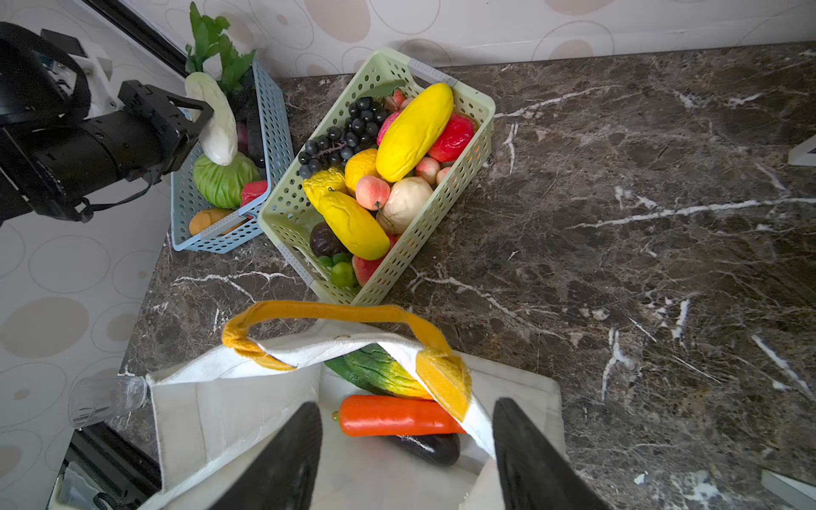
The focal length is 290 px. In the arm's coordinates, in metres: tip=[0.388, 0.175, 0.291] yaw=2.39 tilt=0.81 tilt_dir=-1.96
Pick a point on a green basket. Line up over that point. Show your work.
Green basket: pixel (287, 220)
Going straight down, the gripper lands at: (447, 386)
Error right in the picture ≈ -0.282 m
Error up in the picture ≈ 0.191 m
Picture right, in the arm's axes = (cos(yaw), sin(yaw)) = (cos(2.39), sin(2.39)) = (-0.731, 0.683)
Picture up, in the arm's axes = (-sin(yaw), cos(yaw)) = (-0.683, -0.731)
Move = error right * picture right + error up * picture up = -0.282 * (-0.731, 0.683) + 0.191 * (-0.683, -0.731) = (0.076, -0.332) m
Goal = tip + move = (0.388, 0.175) + (0.076, -0.332) = (0.464, -0.157) m
Length of the move = sqrt(0.076^2 + (-0.332)^2) = 0.341 m
Lined up to begin with (within 0.02 m)? 0.341 >= 0.02, so no
